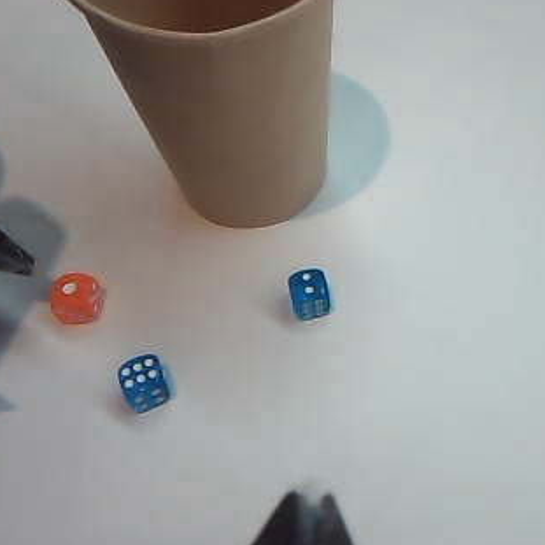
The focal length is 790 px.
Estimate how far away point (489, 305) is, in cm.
25.2
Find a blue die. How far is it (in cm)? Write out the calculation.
Position in the image: (309, 288)
Edge pixels: (305, 270), (314, 317)
Size in the image = √((314 − 305)² + (317 − 270)²) = 48 px
True size ≈ 1.5 cm
Distance = focal length × true size / size in the image = 790 × 1.5 / 48 = 24.7 cm
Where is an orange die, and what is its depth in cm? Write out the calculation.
Position in the image: (76, 293)
Edge pixels: (77, 274), (77, 323)
Size in the image = 323 − 274 = 49 px
True size ≈ 1.5 cm
Distance = focal length × true size / size in the image = 790 × 1.5 / 49 = 24.2 cm
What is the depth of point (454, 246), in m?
0.27
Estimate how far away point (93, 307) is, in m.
0.25
